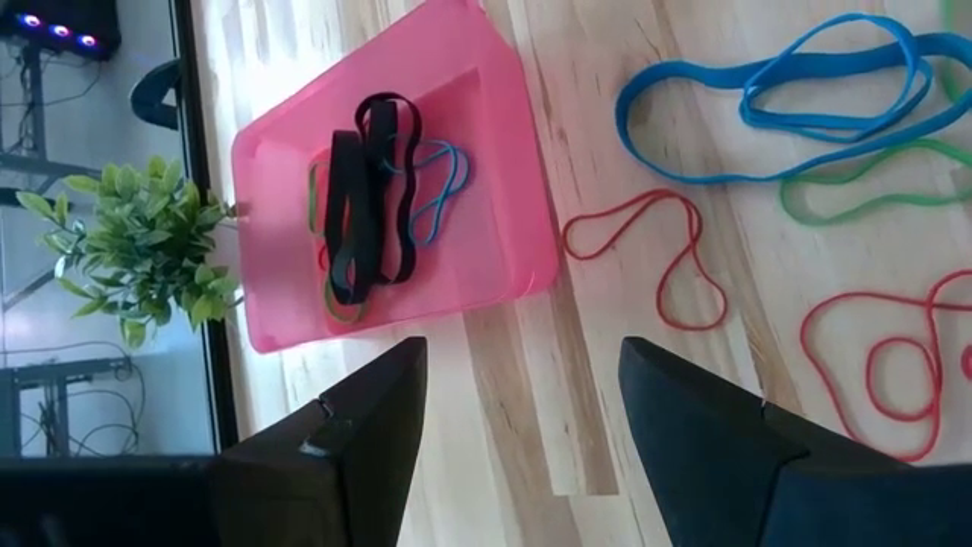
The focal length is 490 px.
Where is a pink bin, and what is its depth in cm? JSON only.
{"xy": [441, 60], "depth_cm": 33.9}
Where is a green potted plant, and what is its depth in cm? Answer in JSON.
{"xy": [137, 256], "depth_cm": 38.4}
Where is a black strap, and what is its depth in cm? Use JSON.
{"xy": [362, 151], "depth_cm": 37.7}
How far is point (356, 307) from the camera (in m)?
0.407
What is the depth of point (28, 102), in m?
2.875
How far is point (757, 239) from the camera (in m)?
0.248
